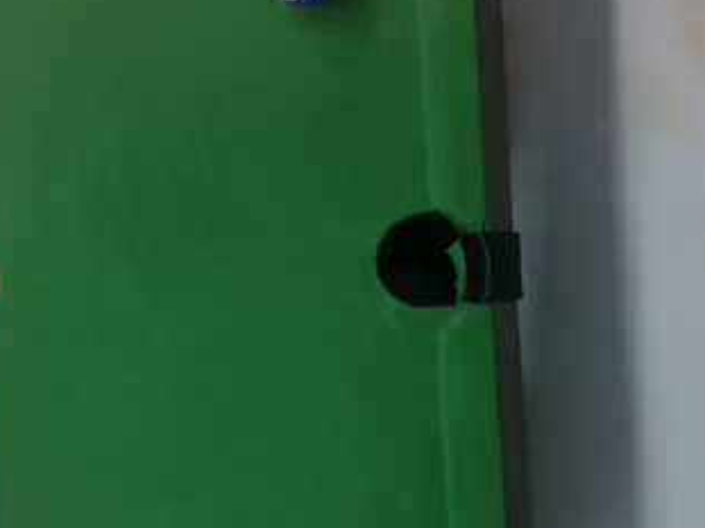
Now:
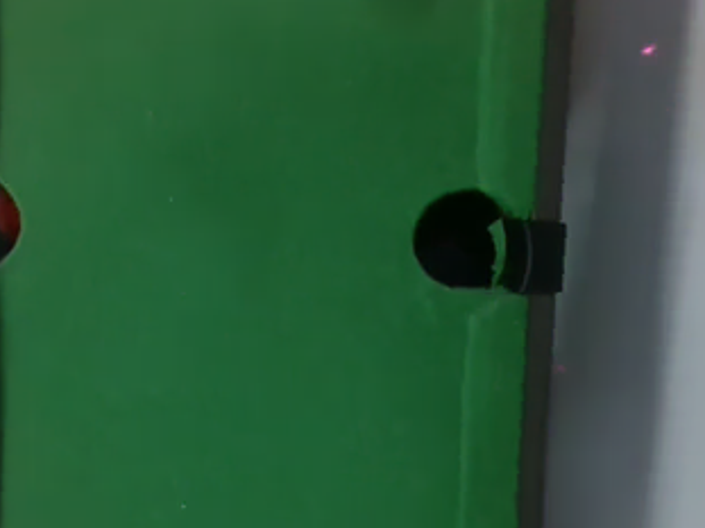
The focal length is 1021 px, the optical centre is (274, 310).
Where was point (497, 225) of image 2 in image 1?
[455, 246]
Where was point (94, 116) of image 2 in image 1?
[60, 173]
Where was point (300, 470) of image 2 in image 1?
[288, 502]
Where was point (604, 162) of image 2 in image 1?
[552, 187]
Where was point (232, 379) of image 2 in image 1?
[213, 417]
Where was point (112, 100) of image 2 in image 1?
[76, 157]
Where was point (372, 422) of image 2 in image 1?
[355, 447]
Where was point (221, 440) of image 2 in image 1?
[207, 479]
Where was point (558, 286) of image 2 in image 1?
[519, 292]
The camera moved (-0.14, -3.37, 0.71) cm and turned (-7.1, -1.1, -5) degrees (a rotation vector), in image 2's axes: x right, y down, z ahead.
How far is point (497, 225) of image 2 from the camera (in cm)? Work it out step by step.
Same point in image 1: (455, 246)
Lens distortion: small
Without the rotation = (455, 246) rotated by (7.1, 1.1, 5) degrees = (489, 134)
Shift in y = 134 - 225 = -91 px
Pixels from centre = 134 - 310 = -176 px
Depth = (focal length * move down - pixels from centre * move ahead) / shift = (1021 * (-3.37) - (-176) * 0.71) / (-91) = (-3440.77 - (-124.96)) / (-91) = -3315.81 / (-91) = 36.4 cm
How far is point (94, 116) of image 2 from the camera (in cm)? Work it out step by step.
Same point in image 1: (60, 173)
Lens distortion: small
Without the rotation = (60, 173) rotated by (7.1, 1.1, 5) degrees = (94, 24)
Shift in y = 24 - 116 = -92 px
Pixels from centre = 24 - 310 = -286 px
Depth = (focal length * move down - pixels from centre * move ahead) / shift = (1021 * (-3.37) - (-286) * 0.71) / (-92) = (-3440.77 - (-203.06)) / (-92) = -3237.71 / (-92) = 35.2 cm
